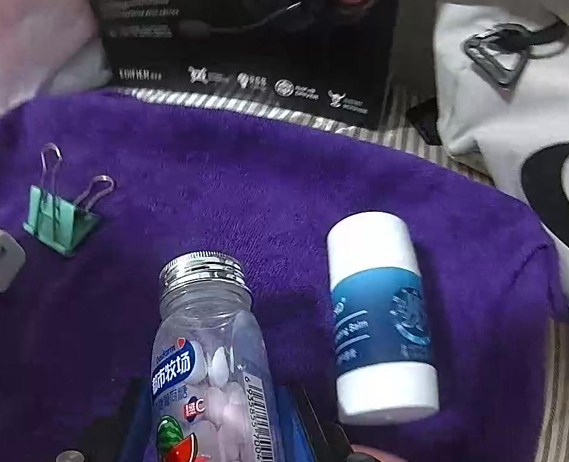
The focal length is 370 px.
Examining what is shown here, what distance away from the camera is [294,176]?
0.182 metres

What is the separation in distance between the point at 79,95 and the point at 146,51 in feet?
0.202

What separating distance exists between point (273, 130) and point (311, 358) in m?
0.106

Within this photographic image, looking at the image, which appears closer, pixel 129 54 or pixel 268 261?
pixel 268 261

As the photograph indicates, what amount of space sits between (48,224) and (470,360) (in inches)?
8.27

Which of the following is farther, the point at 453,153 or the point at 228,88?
the point at 228,88

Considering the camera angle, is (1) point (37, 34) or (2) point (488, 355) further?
(1) point (37, 34)

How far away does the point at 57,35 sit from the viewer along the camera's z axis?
8.45 inches

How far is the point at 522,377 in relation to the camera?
0.380ft

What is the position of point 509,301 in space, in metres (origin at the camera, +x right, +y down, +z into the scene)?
(0.098, 0.025, 0.138)

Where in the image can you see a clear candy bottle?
(218,386)

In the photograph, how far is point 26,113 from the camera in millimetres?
205

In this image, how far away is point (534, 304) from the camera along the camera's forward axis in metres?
0.127

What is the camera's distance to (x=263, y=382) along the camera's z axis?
9.2 cm

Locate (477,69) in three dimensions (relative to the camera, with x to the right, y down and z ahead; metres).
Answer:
(0.101, -0.085, 0.161)

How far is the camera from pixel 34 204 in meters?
0.167

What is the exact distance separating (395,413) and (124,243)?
0.140 meters

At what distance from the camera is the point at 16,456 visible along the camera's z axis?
0.102m
